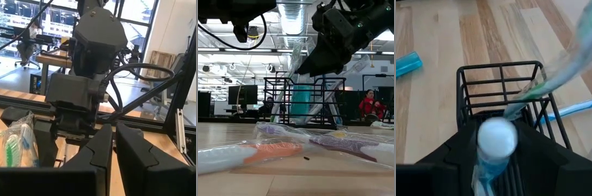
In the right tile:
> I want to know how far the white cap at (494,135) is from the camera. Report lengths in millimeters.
93 mm
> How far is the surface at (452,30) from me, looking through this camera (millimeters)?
344 mm
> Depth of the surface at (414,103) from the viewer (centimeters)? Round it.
25 cm
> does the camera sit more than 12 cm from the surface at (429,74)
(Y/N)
Y
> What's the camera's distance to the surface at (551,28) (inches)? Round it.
14 in
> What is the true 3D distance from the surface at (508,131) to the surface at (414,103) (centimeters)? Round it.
20 cm
